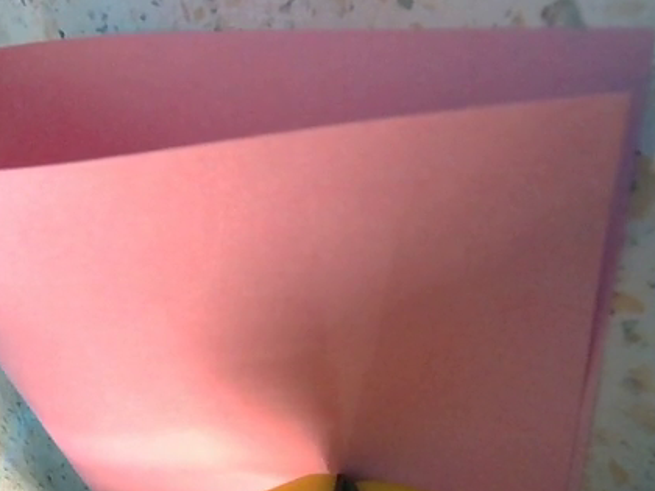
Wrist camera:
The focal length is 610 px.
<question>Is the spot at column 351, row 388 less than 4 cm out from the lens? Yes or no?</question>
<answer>No.</answer>
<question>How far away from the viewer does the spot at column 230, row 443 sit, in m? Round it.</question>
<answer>About 0.11 m from the camera.</answer>
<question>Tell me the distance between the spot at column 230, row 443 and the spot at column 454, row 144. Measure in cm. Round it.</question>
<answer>7 cm</answer>
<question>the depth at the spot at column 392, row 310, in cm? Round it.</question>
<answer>Roughly 7 cm from the viewpoint.</answer>
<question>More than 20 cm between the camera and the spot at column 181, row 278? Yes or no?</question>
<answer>No.</answer>
